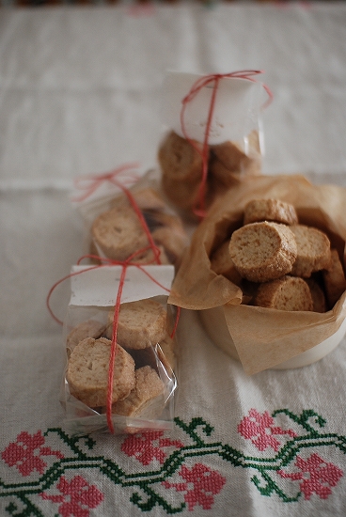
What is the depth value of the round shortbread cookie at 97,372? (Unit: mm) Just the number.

401

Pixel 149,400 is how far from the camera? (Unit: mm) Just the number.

406

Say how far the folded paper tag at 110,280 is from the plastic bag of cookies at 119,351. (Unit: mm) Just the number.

60

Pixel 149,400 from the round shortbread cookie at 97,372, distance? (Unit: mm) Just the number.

35

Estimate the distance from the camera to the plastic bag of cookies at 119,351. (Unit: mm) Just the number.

410

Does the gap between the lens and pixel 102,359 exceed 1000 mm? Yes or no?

no

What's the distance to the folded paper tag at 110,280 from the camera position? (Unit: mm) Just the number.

453

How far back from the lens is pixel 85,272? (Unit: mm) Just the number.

454

